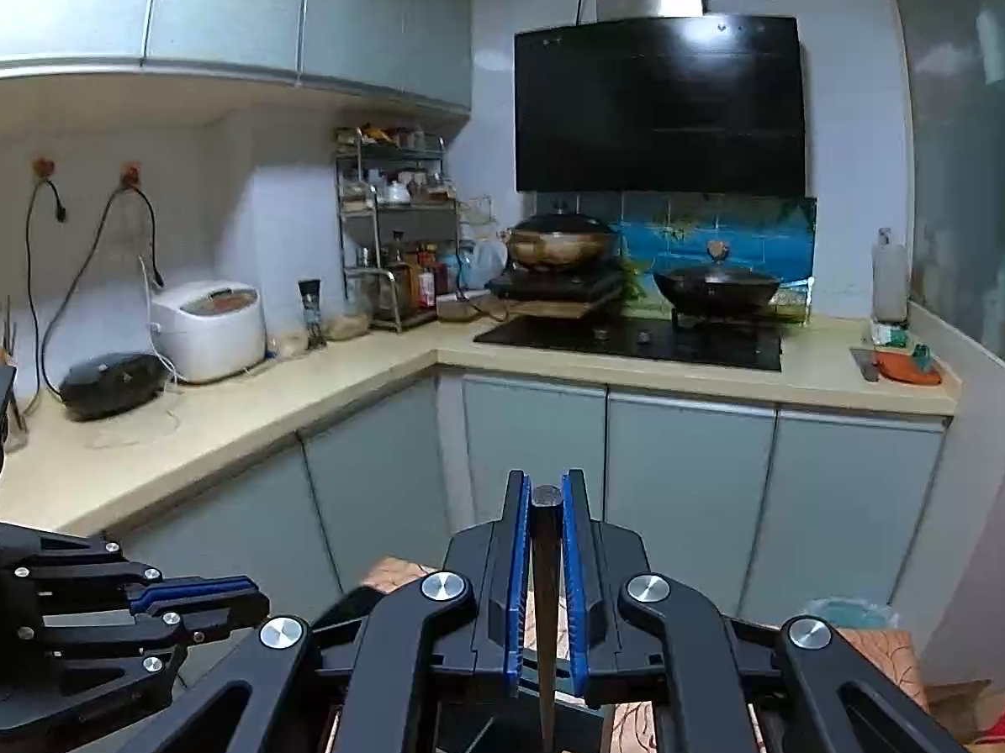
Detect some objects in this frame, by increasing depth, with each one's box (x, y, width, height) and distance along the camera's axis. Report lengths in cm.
1. white rice cooker: [150, 281, 116, 102], 95.5 cm
2. black wok: [653, 241, 127, 76], 108.2 cm
3. white thermos jug: [872, 228, 36, 96], 115.2 cm
4. black gas stove: [474, 314, 307, 57], 119.1 cm
5. black pepper grinder: [298, 279, 27, 70], 121.6 cm
6. black range hood: [515, 14, 292, 183], 121.7 cm
7. metal spice rack: [336, 128, 124, 205], 133.5 cm

